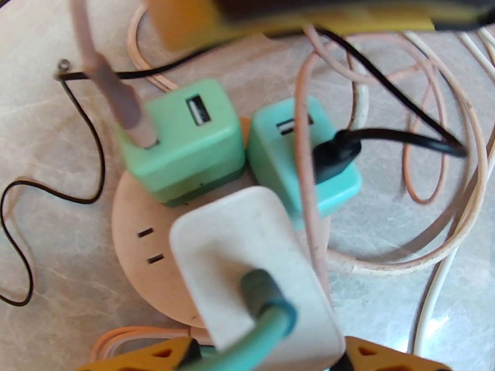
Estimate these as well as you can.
In the picture, would the teal plug near (278, 155) be moved right or left to get to the round socket near (143, 237)?
a: left b: right
Answer: a
Is the end effector positioned to the right of the green plug near (181, 144)?
a: Yes b: No
Answer: a
From the camera's view, to reach the round socket near (143, 237), which way must the white plug near (247, 266) travel horizontally?
a: right b: left
Answer: b
If the robot picked up the white plug near (247, 266) and carried it over to the green plug near (181, 144), would it move up or down in the image?
a: down b: up
Answer: b
